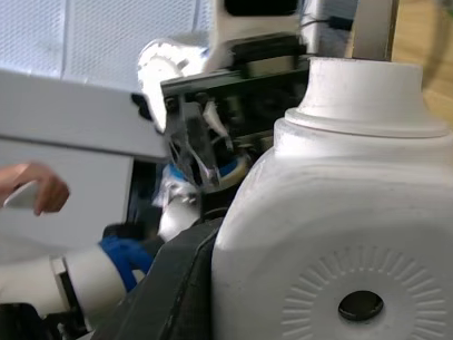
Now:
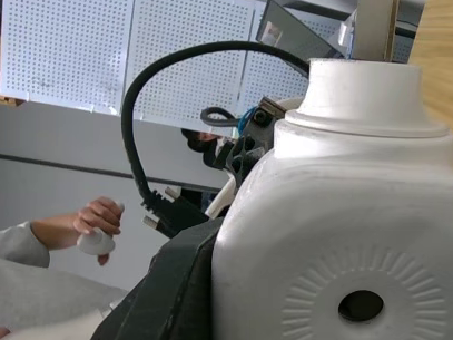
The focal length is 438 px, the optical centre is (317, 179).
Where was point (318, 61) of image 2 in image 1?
on the gripper
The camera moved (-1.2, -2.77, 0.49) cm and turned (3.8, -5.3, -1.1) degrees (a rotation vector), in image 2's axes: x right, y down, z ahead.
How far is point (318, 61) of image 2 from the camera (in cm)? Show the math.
Same point in image 1: it moves with the camera, so can't triangulate
Depth ~ 7.8 cm
